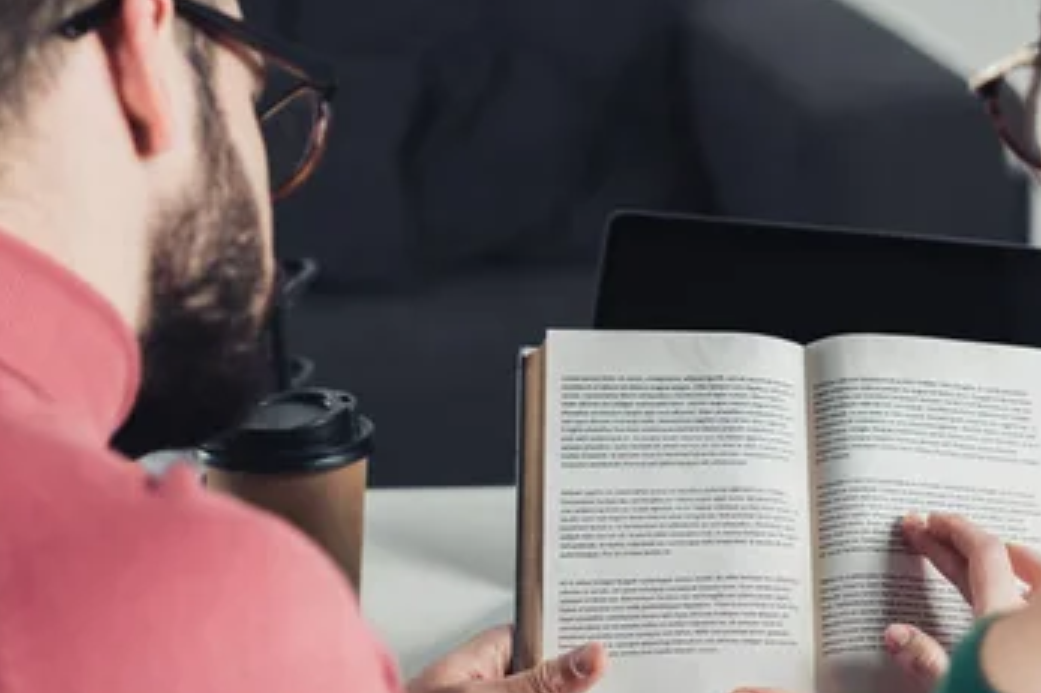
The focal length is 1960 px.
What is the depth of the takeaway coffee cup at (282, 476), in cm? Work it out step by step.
Opposite edges: (354, 396), (354, 591)
Real size ~ 12.0 cm
Apparent size = 591 - 396 = 195 px
Depth = focal length * real size / apparent size = 1960 * 12.0 / 195 = 120.6 cm
